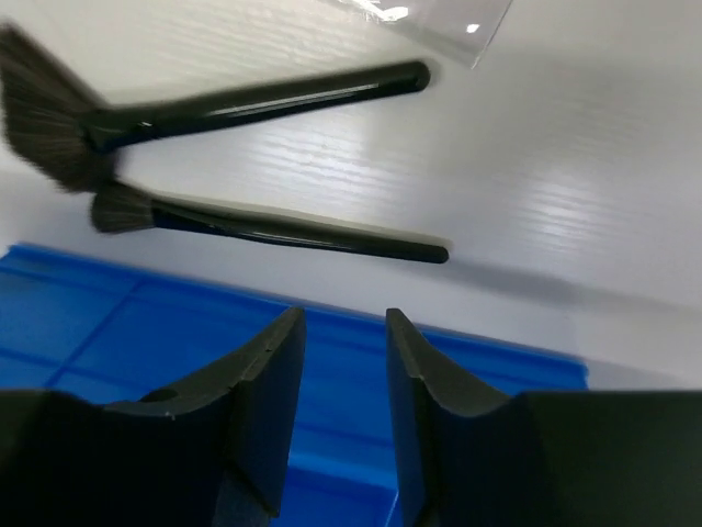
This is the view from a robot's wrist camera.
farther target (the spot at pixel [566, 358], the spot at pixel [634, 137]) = spot at pixel [566, 358]
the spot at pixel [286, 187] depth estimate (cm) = 19.5
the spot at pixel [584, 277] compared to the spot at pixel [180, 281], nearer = spot at pixel [584, 277]
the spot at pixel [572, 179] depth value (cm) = 16.7
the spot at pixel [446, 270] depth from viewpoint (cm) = 20.7
